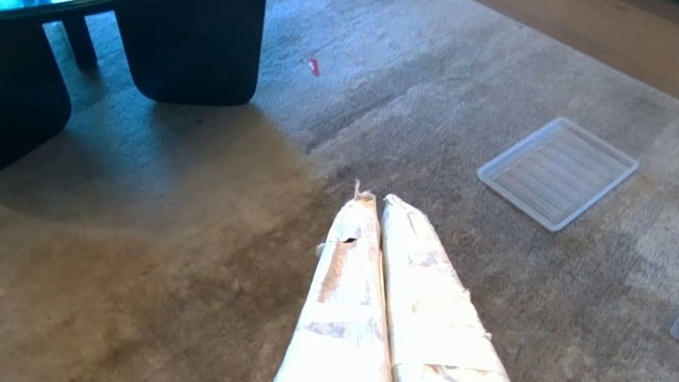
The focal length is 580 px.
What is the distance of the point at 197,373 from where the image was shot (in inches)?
30.60

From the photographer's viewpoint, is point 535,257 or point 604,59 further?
point 604,59

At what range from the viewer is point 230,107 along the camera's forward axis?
1.200 metres

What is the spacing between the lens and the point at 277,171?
1069 millimetres

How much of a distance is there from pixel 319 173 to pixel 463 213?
0.270 meters

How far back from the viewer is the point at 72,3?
605 millimetres

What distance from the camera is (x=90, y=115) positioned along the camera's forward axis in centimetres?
116.1

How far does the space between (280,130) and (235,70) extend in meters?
0.142

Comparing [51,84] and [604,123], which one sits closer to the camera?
[51,84]

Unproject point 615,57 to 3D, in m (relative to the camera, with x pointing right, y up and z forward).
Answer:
(0.651, 0.313, 1.409)

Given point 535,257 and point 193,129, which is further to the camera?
point 193,129

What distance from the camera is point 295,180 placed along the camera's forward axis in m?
1.056

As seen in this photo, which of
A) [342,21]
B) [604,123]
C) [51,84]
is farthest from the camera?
[342,21]

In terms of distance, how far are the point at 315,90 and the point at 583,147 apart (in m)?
0.557

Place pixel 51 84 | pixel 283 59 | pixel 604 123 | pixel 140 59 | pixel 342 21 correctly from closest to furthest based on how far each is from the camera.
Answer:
pixel 51 84, pixel 140 59, pixel 604 123, pixel 283 59, pixel 342 21

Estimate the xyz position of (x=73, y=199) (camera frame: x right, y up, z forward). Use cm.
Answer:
(-47.1, -1.6, 99.9)

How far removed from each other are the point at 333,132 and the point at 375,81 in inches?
7.99

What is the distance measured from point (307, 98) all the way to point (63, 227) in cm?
54.8

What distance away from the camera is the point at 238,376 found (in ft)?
2.554

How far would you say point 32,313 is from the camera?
0.833 m

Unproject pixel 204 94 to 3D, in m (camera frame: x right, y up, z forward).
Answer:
(-0.276, 0.193, 1.181)

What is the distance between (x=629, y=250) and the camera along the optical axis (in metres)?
0.975

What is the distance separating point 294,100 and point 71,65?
1.657 ft
